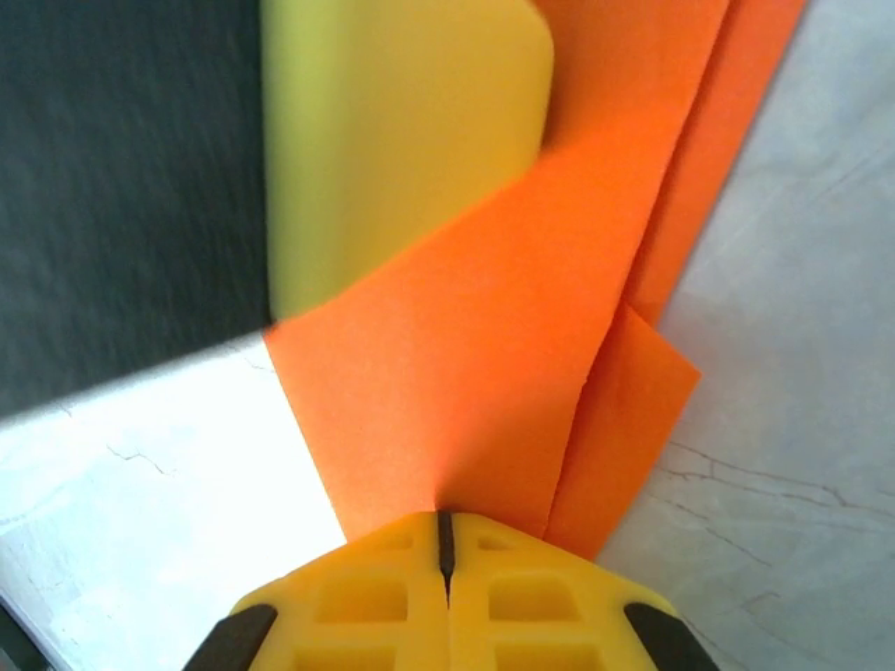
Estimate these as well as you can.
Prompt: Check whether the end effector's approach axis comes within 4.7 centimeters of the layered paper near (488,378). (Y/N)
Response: Y.

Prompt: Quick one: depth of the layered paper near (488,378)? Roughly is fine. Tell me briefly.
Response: The layered paper near (488,378) sits about 8 centimeters away.

